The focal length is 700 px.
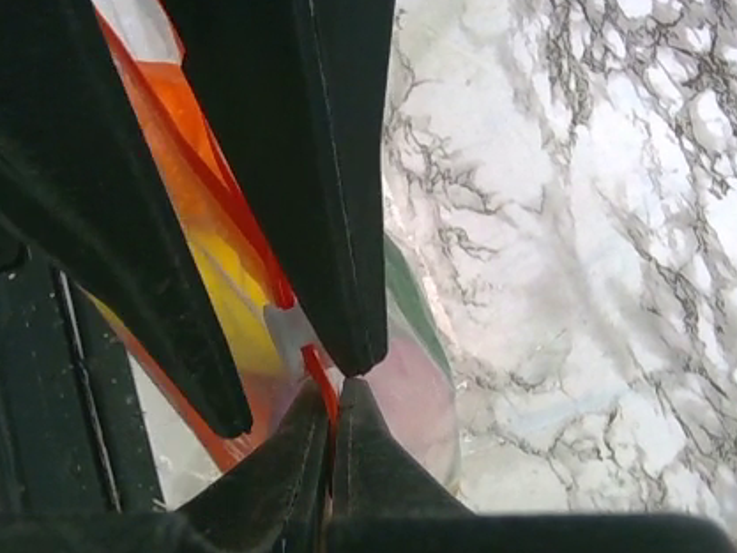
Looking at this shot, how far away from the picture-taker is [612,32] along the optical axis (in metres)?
0.433

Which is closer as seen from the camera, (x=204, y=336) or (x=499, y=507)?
(x=204, y=336)

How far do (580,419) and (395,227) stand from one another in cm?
14.9

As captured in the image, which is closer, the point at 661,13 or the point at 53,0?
the point at 53,0

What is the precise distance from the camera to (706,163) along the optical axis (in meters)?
0.406

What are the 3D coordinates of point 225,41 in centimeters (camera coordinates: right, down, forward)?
(-2.1, -3.4, 10.3)

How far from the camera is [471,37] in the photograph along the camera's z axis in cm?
43.8

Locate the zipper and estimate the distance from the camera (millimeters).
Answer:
(317, 371), 134 millimeters

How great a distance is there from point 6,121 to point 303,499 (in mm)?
53

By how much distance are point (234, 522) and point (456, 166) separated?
0.358m

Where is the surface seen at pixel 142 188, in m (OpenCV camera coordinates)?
(-0.027, -0.010, 0.082)

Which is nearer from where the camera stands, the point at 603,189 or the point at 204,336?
the point at 204,336

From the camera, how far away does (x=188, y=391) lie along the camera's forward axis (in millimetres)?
102

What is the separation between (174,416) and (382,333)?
0.296 metres

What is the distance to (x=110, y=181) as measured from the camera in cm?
7.9

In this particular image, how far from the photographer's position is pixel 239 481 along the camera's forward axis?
8.9 centimetres

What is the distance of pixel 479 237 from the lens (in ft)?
1.314

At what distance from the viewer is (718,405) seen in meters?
0.366
